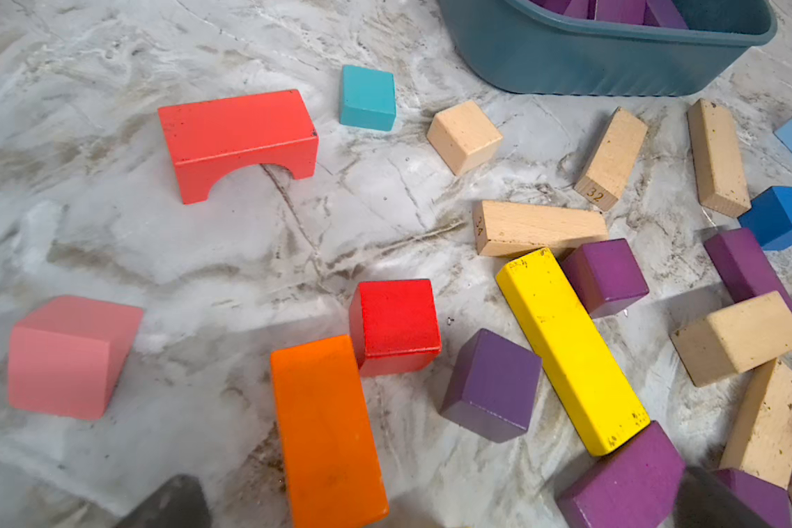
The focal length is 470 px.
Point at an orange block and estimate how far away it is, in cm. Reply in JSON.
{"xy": [335, 481], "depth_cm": 14.7}
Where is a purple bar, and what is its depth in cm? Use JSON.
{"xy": [618, 501], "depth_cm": 18.9}
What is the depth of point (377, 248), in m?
0.22
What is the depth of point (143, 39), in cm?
23.7
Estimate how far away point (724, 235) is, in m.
0.28
